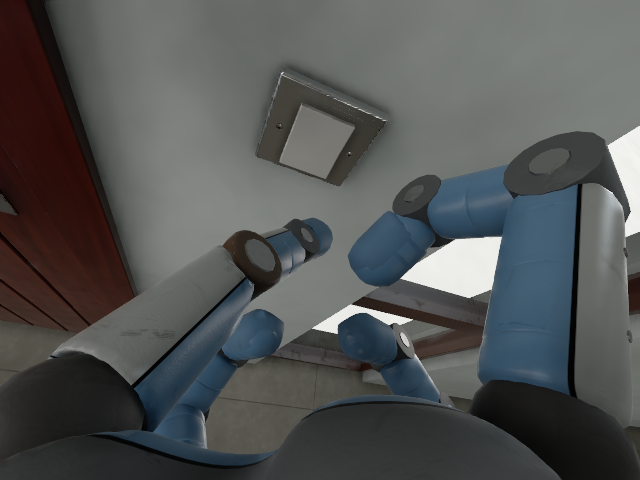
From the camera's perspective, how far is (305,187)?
314 mm

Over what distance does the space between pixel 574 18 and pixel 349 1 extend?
0.127m

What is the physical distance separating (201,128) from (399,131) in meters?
0.168

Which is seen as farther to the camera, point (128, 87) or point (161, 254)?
point (161, 254)

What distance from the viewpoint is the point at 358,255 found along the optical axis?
0.111 meters

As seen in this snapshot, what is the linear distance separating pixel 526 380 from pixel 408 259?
0.060 metres

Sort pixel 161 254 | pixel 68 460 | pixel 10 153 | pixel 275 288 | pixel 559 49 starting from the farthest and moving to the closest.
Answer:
pixel 275 288
pixel 161 254
pixel 10 153
pixel 559 49
pixel 68 460

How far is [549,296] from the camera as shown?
0.055 m

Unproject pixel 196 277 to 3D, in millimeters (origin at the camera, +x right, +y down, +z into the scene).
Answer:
(-31, 10, 77)

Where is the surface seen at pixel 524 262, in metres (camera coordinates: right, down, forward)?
(0.042, 0.005, 0.063)

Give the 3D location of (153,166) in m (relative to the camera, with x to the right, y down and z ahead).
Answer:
(-0.169, -0.075, 0.309)

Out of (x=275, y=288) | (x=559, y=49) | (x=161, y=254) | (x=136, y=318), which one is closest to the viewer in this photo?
(x=136, y=318)

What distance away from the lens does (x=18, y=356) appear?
1.037 meters

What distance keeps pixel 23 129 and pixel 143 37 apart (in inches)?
6.14

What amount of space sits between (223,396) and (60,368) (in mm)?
1358

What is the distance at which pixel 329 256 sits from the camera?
17.11 inches

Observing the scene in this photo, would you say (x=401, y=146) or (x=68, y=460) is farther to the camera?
(x=401, y=146)

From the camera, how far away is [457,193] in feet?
0.306

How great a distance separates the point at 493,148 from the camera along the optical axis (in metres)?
0.251

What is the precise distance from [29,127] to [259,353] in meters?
0.293

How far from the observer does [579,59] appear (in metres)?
0.189

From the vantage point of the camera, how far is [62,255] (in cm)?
52.9

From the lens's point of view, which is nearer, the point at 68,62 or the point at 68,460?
the point at 68,460
